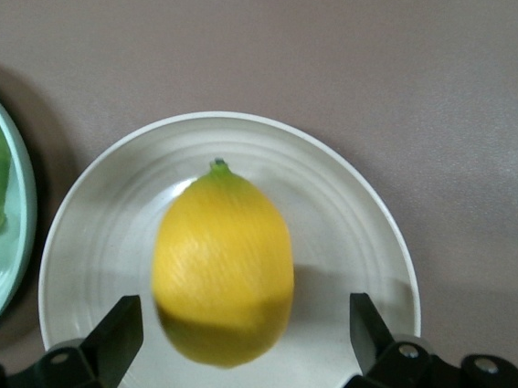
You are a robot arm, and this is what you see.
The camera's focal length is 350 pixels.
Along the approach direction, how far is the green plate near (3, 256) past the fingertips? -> It's 39 mm.
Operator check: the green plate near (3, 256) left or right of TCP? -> My answer: left.
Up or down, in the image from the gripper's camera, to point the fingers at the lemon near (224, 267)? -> Up, in the image.
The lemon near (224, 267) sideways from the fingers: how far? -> Something like 6 mm left.
